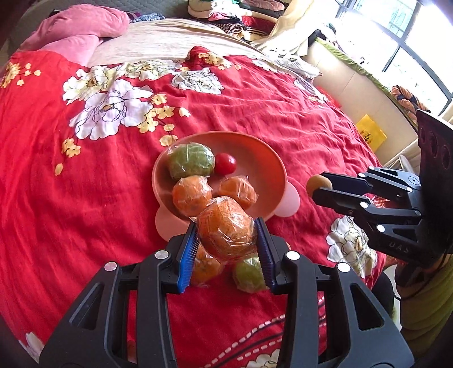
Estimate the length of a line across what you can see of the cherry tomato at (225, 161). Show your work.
Physical size ≈ 2.7 cm
Opposite edges: (224, 175), (226, 153)
Size in the image = √((226 − 224)² + (175 − 153)²) = 22 px
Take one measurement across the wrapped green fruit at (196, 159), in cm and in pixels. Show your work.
Physical size ≈ 5.2 cm
Opposite edges: (167, 163), (214, 157)
Size in the image = √((214 − 167)² + (163 − 157)²) = 47 px
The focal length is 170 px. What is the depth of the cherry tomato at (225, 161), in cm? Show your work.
Depth = focal length × physical size / size in the image = 170 × 2.7 / 22 = 20.9 cm
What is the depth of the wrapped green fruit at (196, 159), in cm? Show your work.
Depth = focal length × physical size / size in the image = 170 × 5.2 / 47 = 18.8 cm
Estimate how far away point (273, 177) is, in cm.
21.3
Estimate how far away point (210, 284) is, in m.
0.144
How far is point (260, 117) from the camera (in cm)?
28.0
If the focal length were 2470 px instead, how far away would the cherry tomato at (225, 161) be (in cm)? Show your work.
Depth = focal length × physical size / size in the image = 2470 × 2.7 / 22 = 303.1 cm
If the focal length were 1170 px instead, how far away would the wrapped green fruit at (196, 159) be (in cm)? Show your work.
Depth = focal length × physical size / size in the image = 1170 × 5.2 / 47 = 129.4 cm
